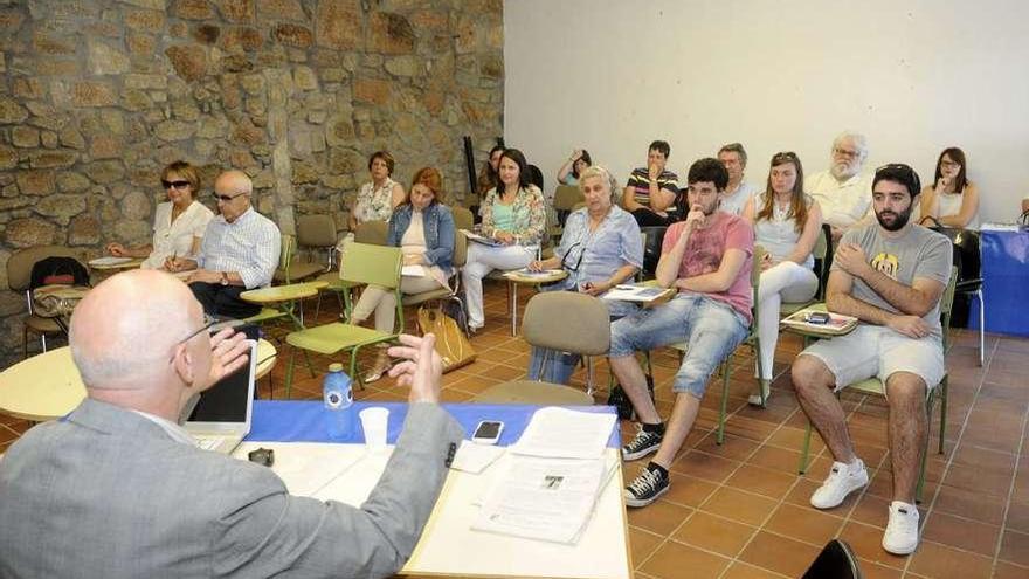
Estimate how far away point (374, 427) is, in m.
1.831
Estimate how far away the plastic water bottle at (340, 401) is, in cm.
208.2
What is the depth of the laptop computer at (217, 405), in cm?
191.6
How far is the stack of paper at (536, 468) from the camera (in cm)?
163.5
